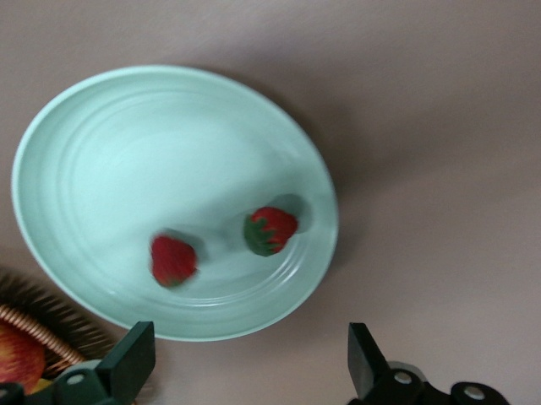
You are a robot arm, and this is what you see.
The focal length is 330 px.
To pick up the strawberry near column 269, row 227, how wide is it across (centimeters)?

Approx. 2.9 centimeters

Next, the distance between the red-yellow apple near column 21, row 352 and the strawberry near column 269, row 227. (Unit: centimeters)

Approx. 20.8 centimeters

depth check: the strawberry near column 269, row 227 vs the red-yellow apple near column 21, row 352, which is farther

The red-yellow apple

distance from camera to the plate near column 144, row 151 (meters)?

Approx. 0.204 meters

